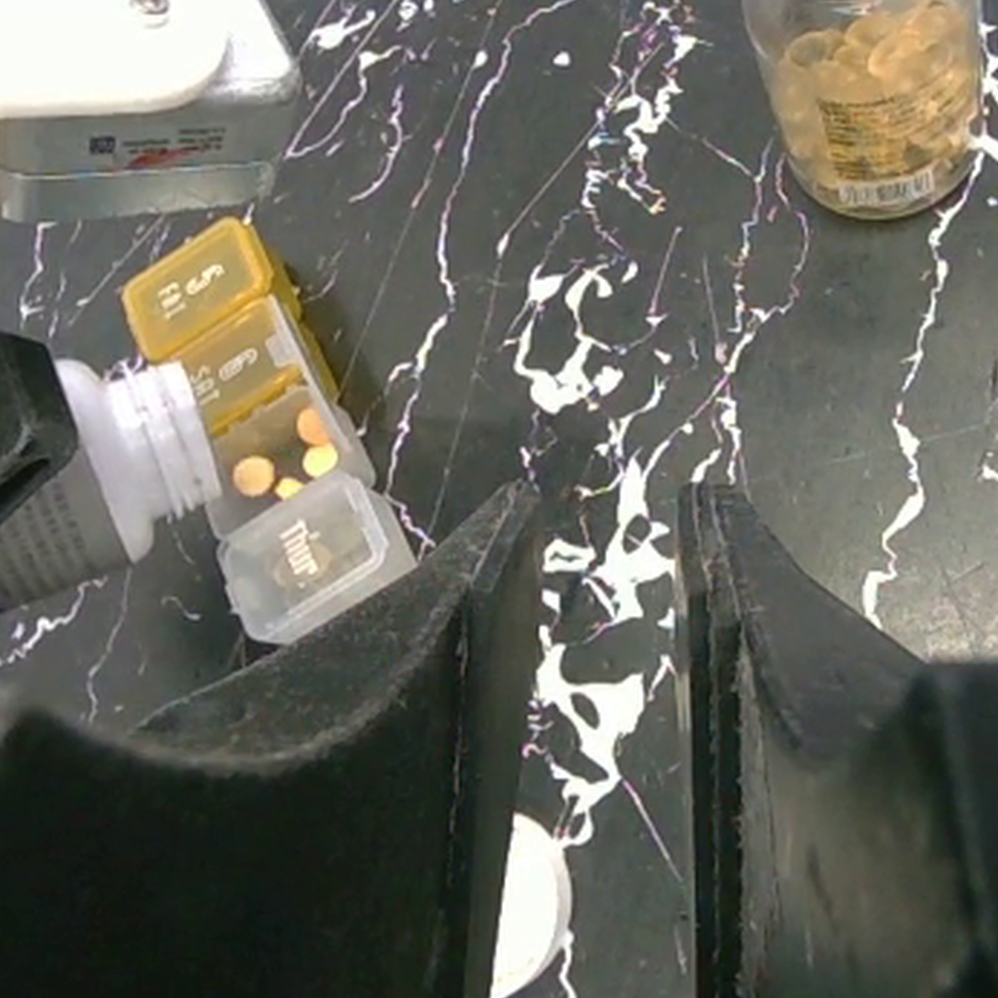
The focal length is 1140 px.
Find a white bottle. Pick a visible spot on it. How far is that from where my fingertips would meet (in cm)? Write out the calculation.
Where the fingertips would meet: at (606, 505), depth: about 14.9 cm
White bottle: at (142, 465), depth: about 25.2 cm
Forward = object depth - fingertip depth = 25.2 - 14.9 = 10.3 cm
Right of the fingertips: about -10.9 cm
Down from the fingertips: about 0.3 cm
Distance = sqrt(forward^2 + right^2 + down^2) = sqrt(10.3^2 + (-10.9)^2 + 0.3^2) = 15.0 cm
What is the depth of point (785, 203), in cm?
29.7
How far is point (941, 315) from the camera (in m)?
0.28
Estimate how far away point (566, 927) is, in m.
0.25
